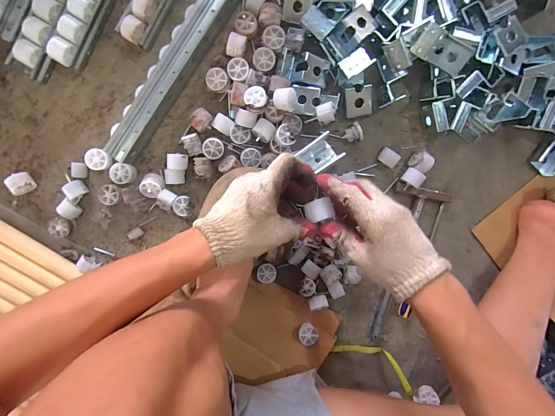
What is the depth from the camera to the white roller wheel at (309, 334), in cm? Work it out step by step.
Edges: (308, 322), (308, 346)
Physical span parallel to the image plane ≈ 4.5 cm
Apparent span = 346 − 322 = 24 px
Focal length ≈ 300 px
Depth = focal length × physical span ÷ apparent span = 300 × 4.5 ÷ 24 = 56.2 cm
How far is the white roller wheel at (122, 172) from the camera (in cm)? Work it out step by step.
Edges: (108, 173), (137, 173)
Physical span parallel to the image plane ≈ 4.9 cm
Apparent span = 137 − 108 = 29 px
Depth = focal length × physical span ÷ apparent span = 300 × 4.9 ÷ 29 = 50.7 cm
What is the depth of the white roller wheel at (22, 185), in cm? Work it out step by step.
Edges: (9, 191), (31, 176)
Physical span parallel to the image plane ≈ 4.4 cm
Apparent span = √((31 − 9)² + (191 − 176)²) = 27 px
Depth = focal length × physical span ÷ apparent span = 300 × 4.4 ÷ 27 = 48.9 cm
